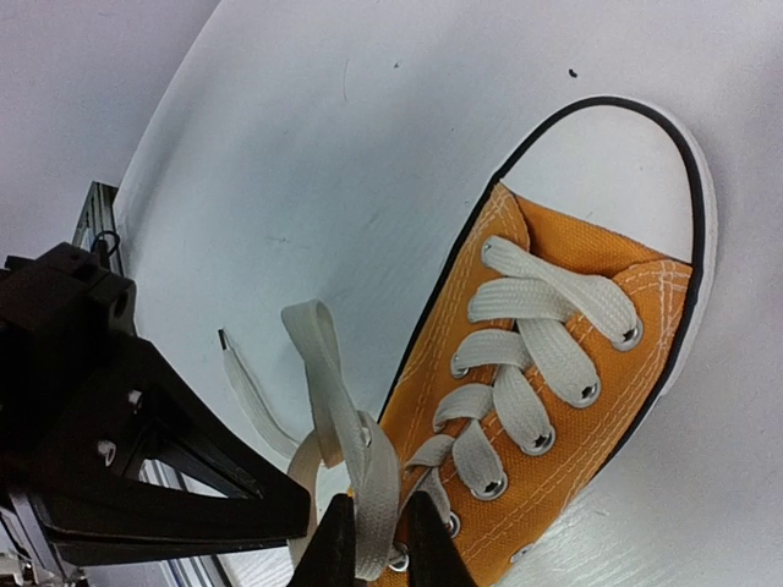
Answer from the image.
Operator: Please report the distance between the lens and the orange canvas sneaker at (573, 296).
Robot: Somewhere near 0.094 metres.
